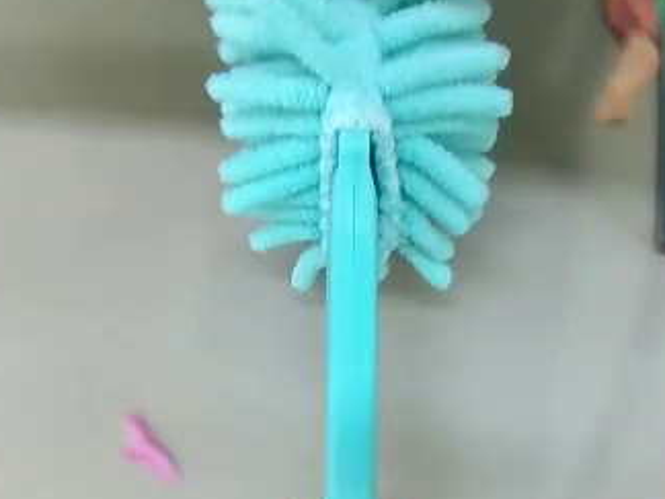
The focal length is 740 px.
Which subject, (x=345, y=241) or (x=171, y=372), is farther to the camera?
(x=171, y=372)

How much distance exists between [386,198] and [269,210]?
3.1 centimetres

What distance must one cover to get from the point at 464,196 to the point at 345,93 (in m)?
0.038

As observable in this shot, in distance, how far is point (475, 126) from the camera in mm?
160

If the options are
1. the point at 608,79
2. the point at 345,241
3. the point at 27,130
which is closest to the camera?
the point at 345,241

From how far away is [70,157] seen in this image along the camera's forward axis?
0.900 feet

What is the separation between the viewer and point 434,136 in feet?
0.532

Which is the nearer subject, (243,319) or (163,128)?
(243,319)

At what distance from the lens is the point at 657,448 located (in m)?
0.220

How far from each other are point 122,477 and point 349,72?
0.529 ft

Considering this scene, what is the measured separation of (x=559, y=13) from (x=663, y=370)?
0.139m

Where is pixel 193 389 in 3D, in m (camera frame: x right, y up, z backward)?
(-0.046, -0.046, -0.243)

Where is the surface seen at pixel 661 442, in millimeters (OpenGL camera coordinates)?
(108, -60, -220)

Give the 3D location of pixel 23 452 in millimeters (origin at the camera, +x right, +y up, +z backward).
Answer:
(-111, -71, -243)

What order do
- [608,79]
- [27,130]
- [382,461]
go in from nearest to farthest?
[382,461]
[608,79]
[27,130]

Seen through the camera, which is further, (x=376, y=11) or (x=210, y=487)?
(x=210, y=487)

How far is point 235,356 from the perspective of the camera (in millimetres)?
244

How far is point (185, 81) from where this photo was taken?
278mm

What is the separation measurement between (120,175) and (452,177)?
0.151 meters

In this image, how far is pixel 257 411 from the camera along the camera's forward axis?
238 millimetres

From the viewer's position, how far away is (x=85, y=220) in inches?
10.45

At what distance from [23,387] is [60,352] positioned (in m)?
0.020

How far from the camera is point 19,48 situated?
0.295 metres
